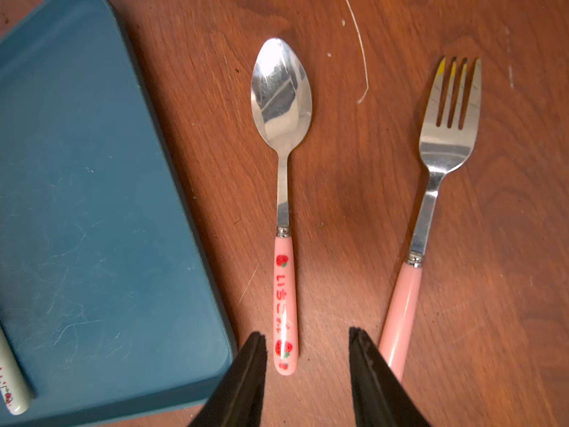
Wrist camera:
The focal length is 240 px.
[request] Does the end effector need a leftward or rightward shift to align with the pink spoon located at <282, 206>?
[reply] Left
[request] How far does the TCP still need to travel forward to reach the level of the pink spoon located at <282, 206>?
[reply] 62 mm
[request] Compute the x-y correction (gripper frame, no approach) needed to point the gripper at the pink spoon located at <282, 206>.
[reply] Left: 17 mm, up: 27 mm
